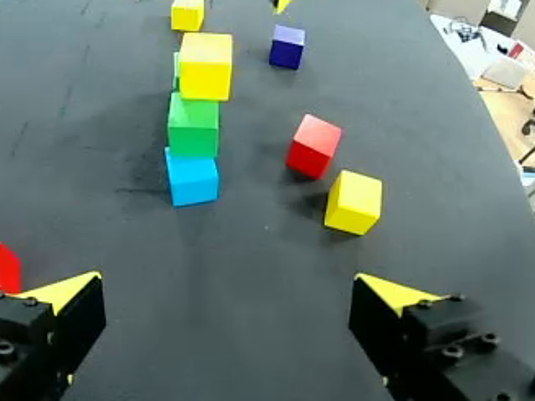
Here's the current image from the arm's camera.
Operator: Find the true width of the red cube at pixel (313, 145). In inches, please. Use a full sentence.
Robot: From the image, the width of the red cube at pixel (313, 145) is estimated at 1.2 in.
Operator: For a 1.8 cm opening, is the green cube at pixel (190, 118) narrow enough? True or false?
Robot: False.
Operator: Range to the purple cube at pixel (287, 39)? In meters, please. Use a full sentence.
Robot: In this image, the depth of the purple cube at pixel (287, 39) is roughly 0.310 m.
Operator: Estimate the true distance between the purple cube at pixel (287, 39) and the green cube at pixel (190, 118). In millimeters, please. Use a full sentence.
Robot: Taking depth into account, the purple cube at pixel (287, 39) and the green cube at pixel (190, 118) are 159 mm apart.
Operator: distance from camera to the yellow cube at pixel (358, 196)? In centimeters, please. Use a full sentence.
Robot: The distance between the lens and the yellow cube at pixel (358, 196) is 21.3 cm.
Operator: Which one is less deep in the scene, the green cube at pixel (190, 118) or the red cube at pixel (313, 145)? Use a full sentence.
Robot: Checking the green cube at pixel (190, 118) against the red cube at pixel (313, 145), the one with less depth is the green cube.
